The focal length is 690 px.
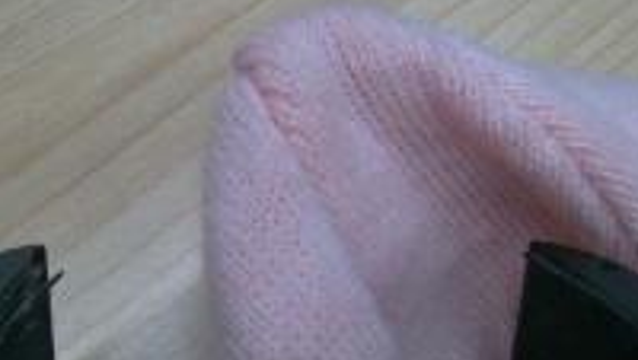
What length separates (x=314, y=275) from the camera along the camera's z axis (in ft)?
0.293

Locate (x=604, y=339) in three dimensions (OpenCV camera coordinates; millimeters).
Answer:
(33, 19, 87)

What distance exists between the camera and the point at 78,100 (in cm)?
14.9

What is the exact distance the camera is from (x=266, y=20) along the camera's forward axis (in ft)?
0.548

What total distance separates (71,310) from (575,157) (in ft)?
0.302

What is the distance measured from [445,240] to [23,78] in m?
0.096

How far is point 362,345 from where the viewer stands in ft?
0.269

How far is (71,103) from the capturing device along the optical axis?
14.8 centimetres

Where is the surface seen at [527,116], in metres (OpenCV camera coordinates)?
(0.030, -0.009, 0.111)

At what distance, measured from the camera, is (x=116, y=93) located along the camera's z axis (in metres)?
0.151

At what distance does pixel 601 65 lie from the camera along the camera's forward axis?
17.8 centimetres

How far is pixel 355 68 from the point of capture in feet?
0.429

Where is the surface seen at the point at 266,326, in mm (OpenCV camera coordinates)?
(-7, 19, 88)

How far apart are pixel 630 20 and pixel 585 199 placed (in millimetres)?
92

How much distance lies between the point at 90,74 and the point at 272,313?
89mm

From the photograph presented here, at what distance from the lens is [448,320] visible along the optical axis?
12.3 centimetres
